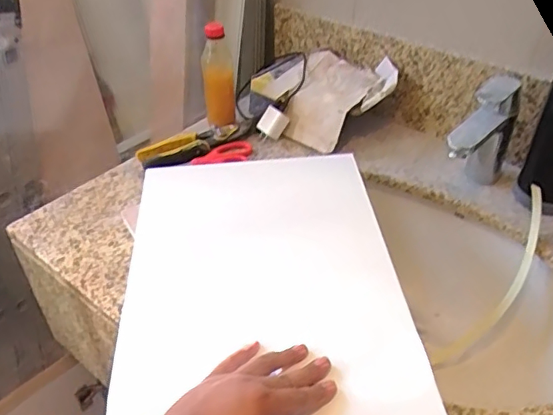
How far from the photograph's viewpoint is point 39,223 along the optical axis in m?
0.72

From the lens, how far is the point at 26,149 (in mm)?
932

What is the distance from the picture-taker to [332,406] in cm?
46.9

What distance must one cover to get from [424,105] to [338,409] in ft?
1.85

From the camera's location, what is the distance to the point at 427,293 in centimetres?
81.2

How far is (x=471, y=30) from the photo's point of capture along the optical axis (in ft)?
2.53

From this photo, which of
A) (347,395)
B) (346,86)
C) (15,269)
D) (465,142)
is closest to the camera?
(347,395)

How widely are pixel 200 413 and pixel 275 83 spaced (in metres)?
0.61

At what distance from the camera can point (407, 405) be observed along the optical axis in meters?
0.47

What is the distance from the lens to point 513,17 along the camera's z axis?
2.432 ft

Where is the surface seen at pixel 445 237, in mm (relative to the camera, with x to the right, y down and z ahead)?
(256, 46, 790)

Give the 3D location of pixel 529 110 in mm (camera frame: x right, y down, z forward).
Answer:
(367, -141, 760)

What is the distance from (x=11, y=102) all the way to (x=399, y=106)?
2.301 feet

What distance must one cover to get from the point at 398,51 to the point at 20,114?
681 millimetres

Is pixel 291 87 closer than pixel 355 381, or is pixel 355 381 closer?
pixel 355 381

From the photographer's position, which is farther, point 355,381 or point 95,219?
point 95,219

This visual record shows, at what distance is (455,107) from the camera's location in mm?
834

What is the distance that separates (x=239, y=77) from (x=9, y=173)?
18.38 inches

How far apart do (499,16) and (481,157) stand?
0.660 ft

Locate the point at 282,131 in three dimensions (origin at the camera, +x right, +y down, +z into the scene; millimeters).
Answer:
(10, -126, 868)

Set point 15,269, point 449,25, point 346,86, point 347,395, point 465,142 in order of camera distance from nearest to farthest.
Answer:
1. point 347,395
2. point 465,142
3. point 449,25
4. point 346,86
5. point 15,269

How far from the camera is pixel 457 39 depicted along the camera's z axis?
78.5 centimetres

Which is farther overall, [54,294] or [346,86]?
[346,86]
